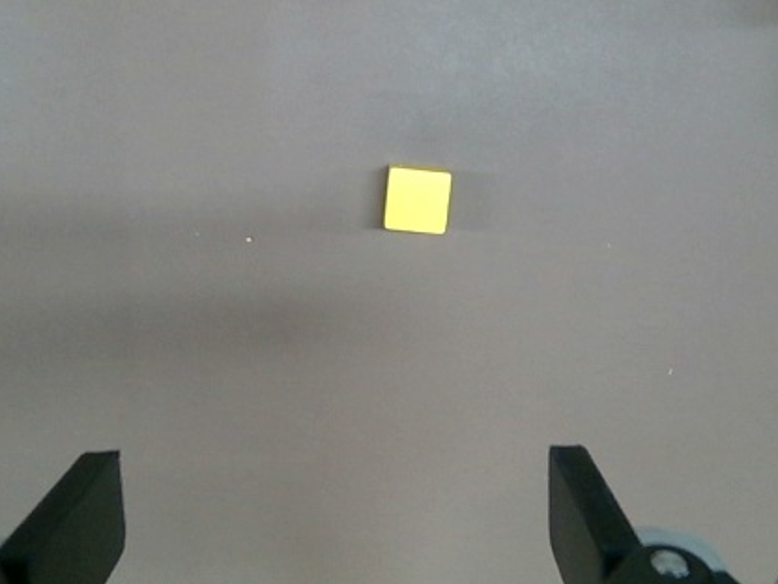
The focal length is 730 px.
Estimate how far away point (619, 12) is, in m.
0.602
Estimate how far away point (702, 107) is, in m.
0.611
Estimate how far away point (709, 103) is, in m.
0.610
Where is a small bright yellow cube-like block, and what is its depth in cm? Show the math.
Location: (419, 193)
Edge pixels: (386, 197), (447, 203)
Apparent size = √((447 - 386)² + (203 - 197)²) = 61 px
Physical size ≈ 4.9 cm
Depth = focal length · physical size / apparent size = 730 · 4.9 / 61 = 58.6 cm
